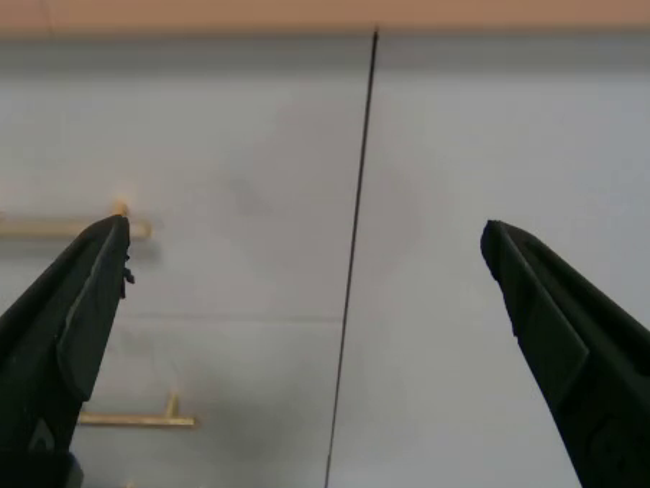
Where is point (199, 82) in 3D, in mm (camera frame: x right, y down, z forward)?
(-73, -94, 266)

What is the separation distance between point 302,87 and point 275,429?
431 millimetres

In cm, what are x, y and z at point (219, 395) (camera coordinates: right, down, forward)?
(-11.5, 16.3, 50.0)

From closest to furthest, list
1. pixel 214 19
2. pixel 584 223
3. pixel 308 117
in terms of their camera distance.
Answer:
pixel 214 19, pixel 308 117, pixel 584 223

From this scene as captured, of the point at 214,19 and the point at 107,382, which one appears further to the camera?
the point at 107,382

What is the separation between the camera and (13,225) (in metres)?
0.306

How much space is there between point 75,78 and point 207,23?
0.307 feet

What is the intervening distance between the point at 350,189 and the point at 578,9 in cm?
16.2

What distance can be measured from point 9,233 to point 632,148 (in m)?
0.429

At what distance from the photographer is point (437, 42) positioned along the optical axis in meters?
0.270

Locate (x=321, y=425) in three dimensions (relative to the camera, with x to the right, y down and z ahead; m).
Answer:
(-0.006, 0.218, 0.569)

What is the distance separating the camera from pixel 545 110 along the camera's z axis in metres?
0.307

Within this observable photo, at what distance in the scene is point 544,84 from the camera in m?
0.295

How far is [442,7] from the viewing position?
8.74 inches

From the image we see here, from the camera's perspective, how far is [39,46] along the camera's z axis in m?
0.238

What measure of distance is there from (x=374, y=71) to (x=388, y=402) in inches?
15.44

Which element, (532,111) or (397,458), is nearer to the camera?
(532,111)

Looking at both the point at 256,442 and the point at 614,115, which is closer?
the point at 614,115

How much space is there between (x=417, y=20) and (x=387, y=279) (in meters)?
0.227

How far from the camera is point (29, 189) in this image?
0.299m

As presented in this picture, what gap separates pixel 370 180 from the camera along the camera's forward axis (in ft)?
1.092

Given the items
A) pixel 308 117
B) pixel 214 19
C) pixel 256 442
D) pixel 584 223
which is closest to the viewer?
pixel 214 19

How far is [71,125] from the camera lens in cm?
27.3
